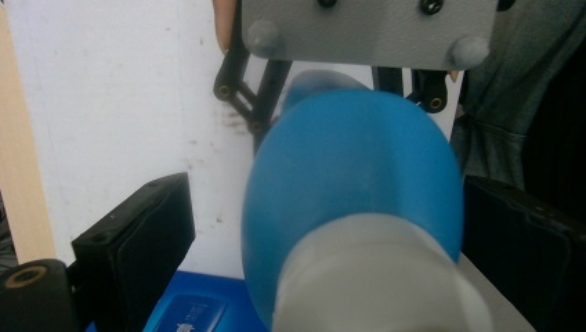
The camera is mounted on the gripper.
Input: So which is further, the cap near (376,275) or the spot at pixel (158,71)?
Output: the spot at pixel (158,71)
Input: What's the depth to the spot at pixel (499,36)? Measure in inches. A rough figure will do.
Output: 15 inches
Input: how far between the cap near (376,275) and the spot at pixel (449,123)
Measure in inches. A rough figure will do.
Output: 13 inches
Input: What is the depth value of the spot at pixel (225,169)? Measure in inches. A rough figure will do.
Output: 14 inches
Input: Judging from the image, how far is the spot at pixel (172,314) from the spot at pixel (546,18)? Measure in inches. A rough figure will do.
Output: 22 inches
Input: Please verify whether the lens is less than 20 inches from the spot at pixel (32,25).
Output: yes
